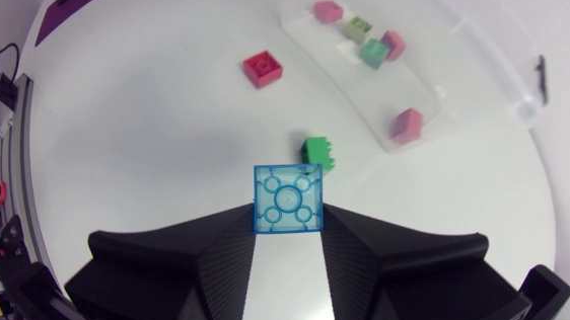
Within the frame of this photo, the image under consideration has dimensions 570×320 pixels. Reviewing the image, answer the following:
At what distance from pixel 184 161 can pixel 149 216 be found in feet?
0.265

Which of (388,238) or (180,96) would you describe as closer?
(388,238)

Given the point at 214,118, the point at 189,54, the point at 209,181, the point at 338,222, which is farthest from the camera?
the point at 189,54

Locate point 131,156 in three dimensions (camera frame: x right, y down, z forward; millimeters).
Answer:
(-201, -2, 254)

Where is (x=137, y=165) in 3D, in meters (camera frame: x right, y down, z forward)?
(-0.188, 0.009, 0.252)

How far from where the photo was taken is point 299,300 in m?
0.211

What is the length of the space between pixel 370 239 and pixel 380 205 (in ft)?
0.772

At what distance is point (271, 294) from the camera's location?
0.690 ft

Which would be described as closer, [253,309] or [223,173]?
[253,309]

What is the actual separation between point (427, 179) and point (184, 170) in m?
0.319

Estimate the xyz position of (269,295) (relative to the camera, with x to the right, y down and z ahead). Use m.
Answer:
(-0.017, 0.141, 0.210)

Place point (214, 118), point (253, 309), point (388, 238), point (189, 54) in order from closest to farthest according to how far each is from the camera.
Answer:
point (388, 238) < point (253, 309) < point (214, 118) < point (189, 54)

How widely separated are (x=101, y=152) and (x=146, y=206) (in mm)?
112

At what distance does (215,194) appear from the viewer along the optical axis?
9.88 inches

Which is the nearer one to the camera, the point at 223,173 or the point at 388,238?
the point at 388,238

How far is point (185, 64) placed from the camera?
0.971 feet

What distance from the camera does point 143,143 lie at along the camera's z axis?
0.260 meters

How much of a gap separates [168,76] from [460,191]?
0.471m

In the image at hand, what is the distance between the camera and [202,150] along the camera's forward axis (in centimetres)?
26.4

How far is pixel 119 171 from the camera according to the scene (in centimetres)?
24.7

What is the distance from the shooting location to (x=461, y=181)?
282 millimetres

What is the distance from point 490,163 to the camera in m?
0.296

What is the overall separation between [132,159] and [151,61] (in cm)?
16.0
